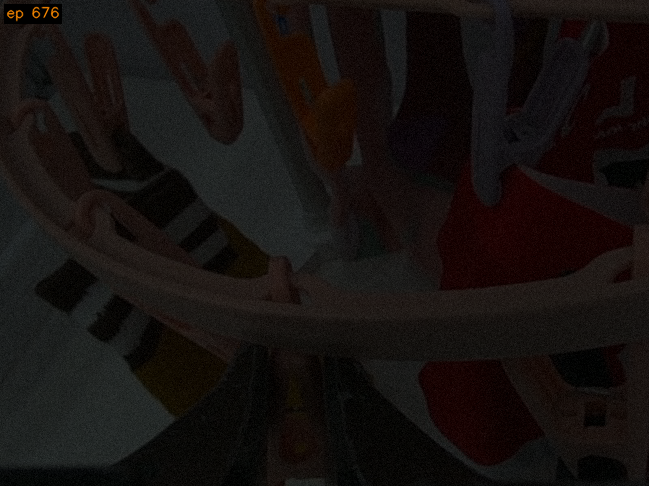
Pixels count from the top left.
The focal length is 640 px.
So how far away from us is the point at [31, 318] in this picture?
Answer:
59.1 cm
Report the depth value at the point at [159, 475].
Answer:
7.1 cm
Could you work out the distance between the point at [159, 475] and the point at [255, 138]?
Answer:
62.5 cm
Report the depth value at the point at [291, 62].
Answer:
21.5 cm
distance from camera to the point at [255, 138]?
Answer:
67.9 cm
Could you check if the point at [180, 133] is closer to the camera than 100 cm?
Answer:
yes
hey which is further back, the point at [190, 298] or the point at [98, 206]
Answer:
the point at [98, 206]
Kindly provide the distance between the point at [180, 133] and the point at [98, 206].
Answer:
57.5 cm
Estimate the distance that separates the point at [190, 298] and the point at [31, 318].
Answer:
52.4 cm
